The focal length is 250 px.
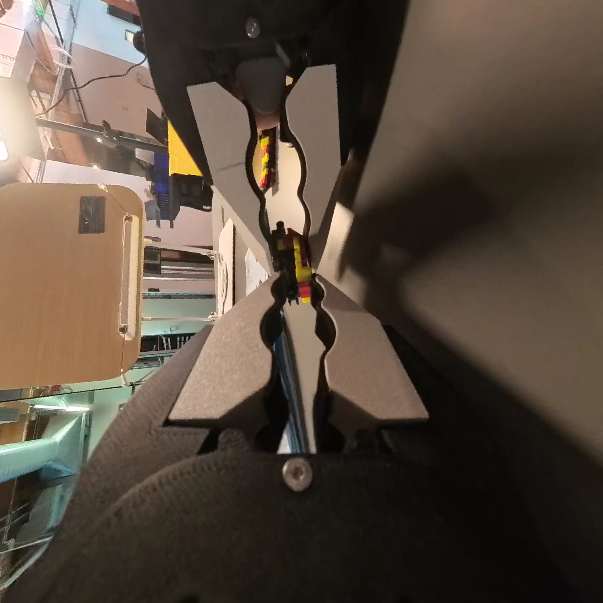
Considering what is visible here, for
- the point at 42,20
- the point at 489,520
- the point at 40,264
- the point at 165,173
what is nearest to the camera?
the point at 489,520

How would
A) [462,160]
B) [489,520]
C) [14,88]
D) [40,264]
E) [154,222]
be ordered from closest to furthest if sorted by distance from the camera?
[489,520] < [462,160] < [40,264] < [14,88] < [154,222]

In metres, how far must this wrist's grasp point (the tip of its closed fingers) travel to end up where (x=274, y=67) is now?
0.104

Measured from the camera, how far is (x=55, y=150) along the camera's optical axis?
4558 millimetres

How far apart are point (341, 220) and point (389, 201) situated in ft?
0.132

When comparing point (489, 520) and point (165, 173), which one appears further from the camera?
point (165, 173)

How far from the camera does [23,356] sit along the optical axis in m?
0.387

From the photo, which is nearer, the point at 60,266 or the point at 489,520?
the point at 489,520

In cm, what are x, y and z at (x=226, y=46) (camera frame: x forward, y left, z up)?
(10.5, 3.1, 10.6)

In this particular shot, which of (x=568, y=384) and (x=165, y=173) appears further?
(x=165, y=173)

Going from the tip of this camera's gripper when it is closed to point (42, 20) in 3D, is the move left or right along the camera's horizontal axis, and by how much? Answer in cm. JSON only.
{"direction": "left", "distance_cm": 394.9}

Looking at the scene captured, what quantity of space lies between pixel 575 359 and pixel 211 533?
3.63 inches

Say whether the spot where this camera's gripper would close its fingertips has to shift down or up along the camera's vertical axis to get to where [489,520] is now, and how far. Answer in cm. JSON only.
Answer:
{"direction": "down", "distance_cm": 5.4}

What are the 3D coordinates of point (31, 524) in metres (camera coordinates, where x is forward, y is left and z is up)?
(4.050, 4.321, -3.567)

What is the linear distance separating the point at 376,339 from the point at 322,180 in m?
0.090

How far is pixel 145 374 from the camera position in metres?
4.834

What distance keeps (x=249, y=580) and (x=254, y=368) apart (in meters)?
0.045

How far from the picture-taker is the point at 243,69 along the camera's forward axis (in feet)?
0.400

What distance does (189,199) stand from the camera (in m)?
2.575

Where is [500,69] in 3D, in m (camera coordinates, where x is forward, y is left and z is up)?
(0.081, -0.064, 0.074)

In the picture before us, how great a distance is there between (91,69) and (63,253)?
665.6 cm

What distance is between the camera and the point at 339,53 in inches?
4.36

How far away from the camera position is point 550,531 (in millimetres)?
69

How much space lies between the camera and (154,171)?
201.0cm

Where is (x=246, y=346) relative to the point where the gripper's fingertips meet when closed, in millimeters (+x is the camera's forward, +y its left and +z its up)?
(-67, 19, -30)

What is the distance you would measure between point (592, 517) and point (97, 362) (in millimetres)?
521

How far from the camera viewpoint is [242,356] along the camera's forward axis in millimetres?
81
